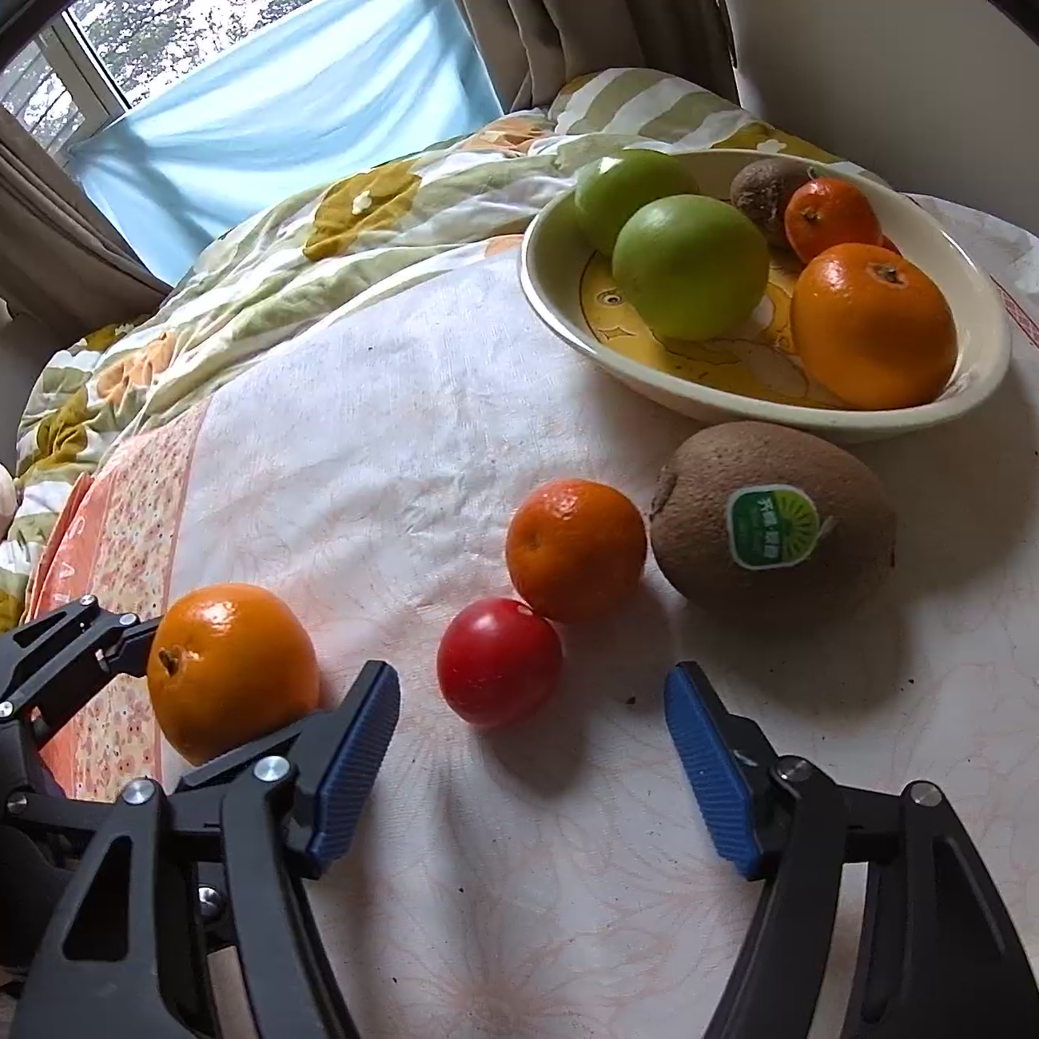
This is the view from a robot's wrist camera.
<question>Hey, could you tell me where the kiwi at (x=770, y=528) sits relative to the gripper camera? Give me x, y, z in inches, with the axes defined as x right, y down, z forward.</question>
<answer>[2.0, -0.1, 3.8]</answer>
